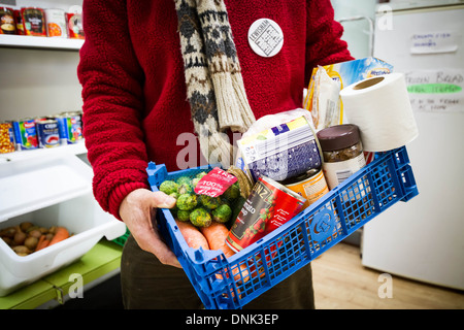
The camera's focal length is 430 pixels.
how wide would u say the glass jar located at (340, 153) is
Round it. 6 cm.
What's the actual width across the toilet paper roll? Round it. 11 cm.
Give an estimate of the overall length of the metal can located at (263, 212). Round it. 12 cm.
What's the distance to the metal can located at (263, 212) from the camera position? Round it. 60 cm.
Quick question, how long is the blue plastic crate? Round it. 36 cm.
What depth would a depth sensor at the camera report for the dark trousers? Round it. 85 cm.
